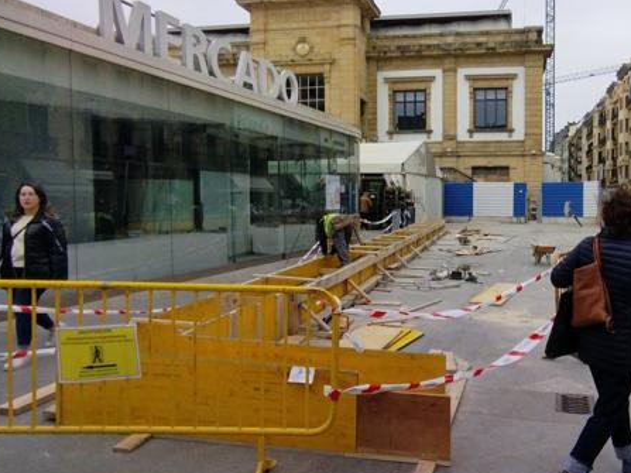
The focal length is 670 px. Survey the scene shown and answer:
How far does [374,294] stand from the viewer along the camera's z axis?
11.4 metres

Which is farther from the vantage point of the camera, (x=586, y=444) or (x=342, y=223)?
(x=342, y=223)

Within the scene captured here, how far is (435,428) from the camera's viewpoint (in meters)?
4.22

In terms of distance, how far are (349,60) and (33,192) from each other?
3821 cm

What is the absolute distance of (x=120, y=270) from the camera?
35.2 feet

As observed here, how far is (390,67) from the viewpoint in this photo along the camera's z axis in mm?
46240

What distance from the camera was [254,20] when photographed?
43.3 meters

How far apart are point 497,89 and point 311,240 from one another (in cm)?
3142

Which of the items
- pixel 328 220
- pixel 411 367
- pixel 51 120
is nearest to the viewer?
pixel 411 367

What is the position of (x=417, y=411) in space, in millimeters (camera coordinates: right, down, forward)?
(631, 1089, 4240)

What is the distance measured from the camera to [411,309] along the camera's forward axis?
9991mm

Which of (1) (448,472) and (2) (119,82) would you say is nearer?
(1) (448,472)

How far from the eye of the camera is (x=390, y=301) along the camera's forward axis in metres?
10.7

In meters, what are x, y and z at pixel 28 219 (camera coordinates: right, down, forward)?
(-2.72, -0.16, 6.27)

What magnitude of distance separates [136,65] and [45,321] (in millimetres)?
5533

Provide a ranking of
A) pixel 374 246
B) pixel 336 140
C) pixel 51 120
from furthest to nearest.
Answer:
1. pixel 336 140
2. pixel 374 246
3. pixel 51 120

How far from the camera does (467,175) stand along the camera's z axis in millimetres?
45067

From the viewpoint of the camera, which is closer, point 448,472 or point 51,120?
point 448,472

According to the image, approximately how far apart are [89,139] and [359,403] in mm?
7228

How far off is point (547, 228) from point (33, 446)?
3289 cm

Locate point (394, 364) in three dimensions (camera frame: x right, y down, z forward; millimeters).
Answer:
(529, 862, 4560)

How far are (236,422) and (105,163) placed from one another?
6970 millimetres

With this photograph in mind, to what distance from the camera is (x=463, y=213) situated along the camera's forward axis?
40.9 metres
